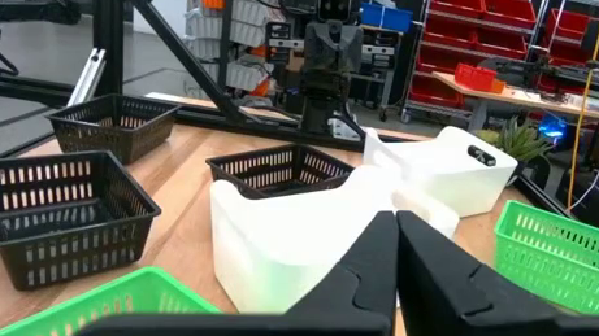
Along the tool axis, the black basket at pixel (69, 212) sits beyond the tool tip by 27 centimetres.
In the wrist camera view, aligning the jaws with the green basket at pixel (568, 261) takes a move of 19 centimetres to the right and 18 centimetres down.
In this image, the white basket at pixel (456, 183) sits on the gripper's right.
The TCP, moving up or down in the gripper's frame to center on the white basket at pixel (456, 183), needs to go 16 centimetres down.
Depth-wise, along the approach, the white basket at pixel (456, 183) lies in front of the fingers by 38 centimetres.
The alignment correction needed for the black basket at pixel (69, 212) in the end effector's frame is 29 centimetres to the left and 14 centimetres down.
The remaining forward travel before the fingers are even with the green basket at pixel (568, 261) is 24 centimetres.
